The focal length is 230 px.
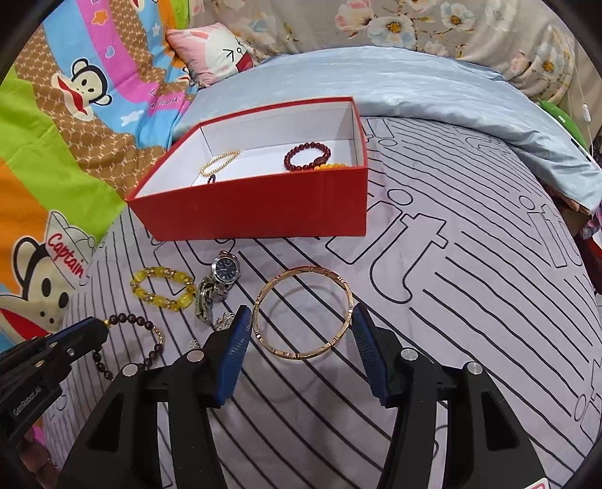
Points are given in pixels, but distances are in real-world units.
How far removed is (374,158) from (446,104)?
226 mm

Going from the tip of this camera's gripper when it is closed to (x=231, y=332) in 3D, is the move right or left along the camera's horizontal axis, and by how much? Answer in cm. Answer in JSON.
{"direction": "left", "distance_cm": 3.2}

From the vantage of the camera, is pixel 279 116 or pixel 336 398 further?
pixel 279 116

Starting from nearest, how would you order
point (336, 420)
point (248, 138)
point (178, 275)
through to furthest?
point (336, 420) → point (178, 275) → point (248, 138)

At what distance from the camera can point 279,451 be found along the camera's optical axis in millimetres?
104

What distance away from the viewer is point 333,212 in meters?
0.170

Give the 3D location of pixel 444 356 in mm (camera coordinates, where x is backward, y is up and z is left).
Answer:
(-121, -67, -92)

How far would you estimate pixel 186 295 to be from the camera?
0.177m

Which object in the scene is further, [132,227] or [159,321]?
[132,227]

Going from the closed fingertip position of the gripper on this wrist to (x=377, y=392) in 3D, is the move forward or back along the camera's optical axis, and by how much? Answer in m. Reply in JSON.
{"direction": "back", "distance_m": 0.060}

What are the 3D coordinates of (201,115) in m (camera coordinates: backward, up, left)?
(-0.406, 0.298, 0.219)

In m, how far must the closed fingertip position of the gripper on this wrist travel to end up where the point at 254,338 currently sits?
0.048

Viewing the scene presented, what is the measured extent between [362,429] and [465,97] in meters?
0.601

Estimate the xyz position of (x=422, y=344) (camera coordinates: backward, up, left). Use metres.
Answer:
(-0.129, -0.059, -0.078)

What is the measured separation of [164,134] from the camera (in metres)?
0.397

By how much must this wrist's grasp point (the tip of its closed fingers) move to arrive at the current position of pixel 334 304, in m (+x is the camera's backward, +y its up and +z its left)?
(-0.030, 0.001, -0.021)

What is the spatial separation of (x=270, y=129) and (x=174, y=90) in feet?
1.689

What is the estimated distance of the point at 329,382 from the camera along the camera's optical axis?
0.418 ft

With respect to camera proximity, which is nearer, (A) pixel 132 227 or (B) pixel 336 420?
(B) pixel 336 420

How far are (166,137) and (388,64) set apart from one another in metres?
0.708

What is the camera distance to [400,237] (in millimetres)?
181

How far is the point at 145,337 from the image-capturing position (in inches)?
6.44

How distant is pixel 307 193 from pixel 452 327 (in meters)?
0.137

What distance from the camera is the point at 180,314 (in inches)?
6.83

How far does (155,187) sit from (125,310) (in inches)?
5.50

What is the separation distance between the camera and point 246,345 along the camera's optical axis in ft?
0.346

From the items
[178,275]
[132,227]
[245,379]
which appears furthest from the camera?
[132,227]
